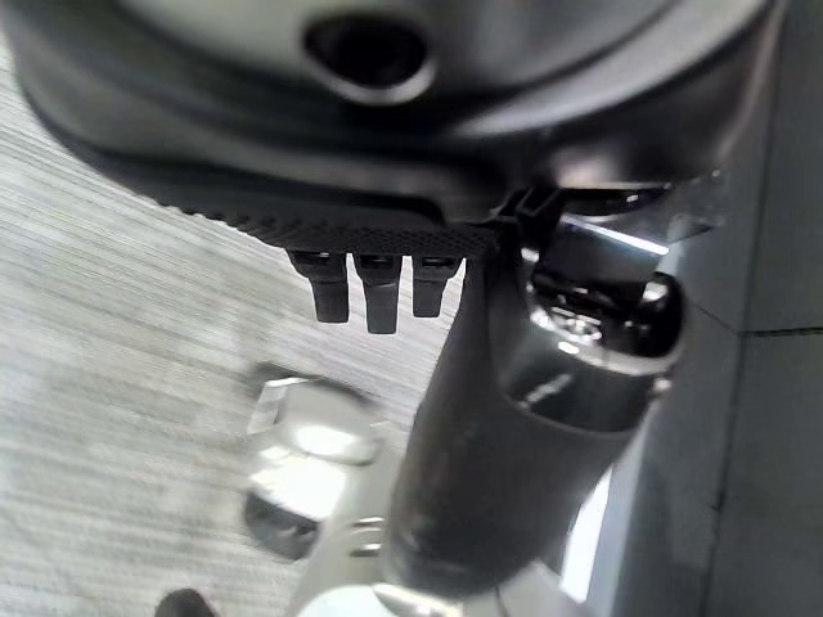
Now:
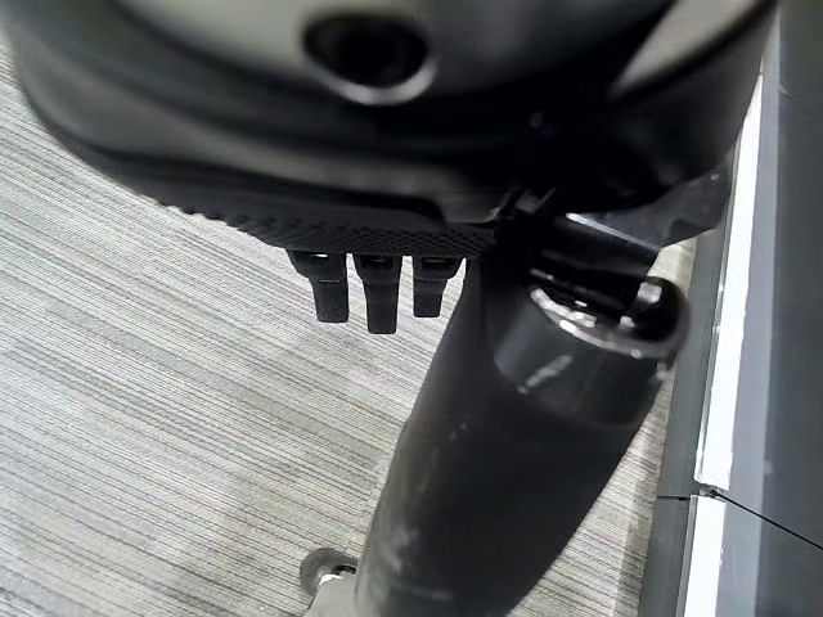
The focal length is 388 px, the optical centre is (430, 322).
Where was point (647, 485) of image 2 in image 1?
hidden
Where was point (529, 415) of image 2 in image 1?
on the gripper
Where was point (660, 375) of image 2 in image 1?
on the gripper
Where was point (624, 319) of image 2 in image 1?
on the gripper
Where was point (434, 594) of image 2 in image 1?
on the gripper
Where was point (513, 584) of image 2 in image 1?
on the gripper
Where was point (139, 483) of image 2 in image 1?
[108, 258]
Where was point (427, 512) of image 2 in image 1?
on the gripper
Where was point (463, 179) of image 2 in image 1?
on the gripper
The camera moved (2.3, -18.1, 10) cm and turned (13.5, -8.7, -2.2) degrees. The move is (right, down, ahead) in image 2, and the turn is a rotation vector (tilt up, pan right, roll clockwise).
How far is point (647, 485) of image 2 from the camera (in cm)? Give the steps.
Same point in image 1: hidden, so can't triangulate
Depth ≈ 68.6 cm
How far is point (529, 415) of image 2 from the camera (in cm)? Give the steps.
Same point in image 1: it moves with the camera, so can't triangulate
Depth ≈ 5.8 cm
